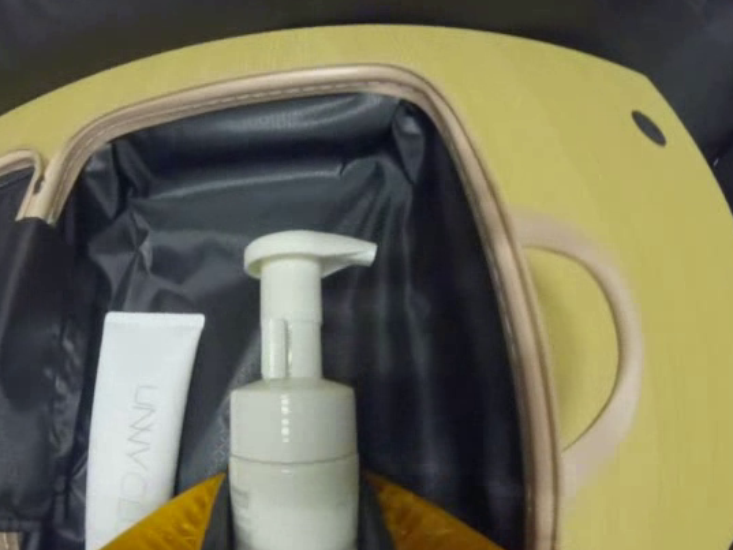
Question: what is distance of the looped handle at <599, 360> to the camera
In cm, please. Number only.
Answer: 27.1

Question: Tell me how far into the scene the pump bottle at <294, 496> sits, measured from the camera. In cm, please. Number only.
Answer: 9.9

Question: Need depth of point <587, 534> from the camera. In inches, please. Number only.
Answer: 8.4

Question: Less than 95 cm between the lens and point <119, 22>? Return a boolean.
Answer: true

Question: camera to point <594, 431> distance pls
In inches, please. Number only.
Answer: 9.7

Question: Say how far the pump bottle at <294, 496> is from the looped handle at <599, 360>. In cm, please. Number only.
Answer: 24.7

